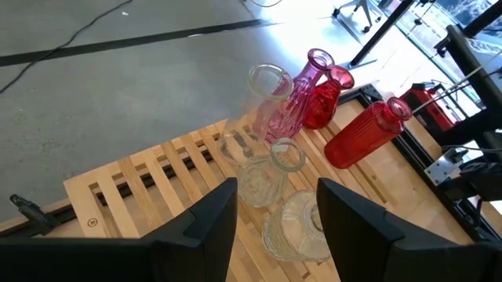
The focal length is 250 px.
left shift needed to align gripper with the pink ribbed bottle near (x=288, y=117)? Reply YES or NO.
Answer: NO
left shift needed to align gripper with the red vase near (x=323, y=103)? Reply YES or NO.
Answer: NO
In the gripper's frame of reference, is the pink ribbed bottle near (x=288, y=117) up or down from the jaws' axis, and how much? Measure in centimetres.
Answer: For the arm to point straight at the pink ribbed bottle near (x=288, y=117), its up/down shift in the gripper frame is 3.1 centimetres down.
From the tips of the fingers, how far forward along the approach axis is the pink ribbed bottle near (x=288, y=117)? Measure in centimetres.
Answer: Depth-wise, along the approach, the pink ribbed bottle near (x=288, y=117) lies in front of the fingers by 24.9 centimetres.
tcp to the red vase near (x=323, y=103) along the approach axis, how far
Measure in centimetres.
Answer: The fingertips would draw level with the red vase near (x=323, y=103) after a forward move of 29.0 centimetres.
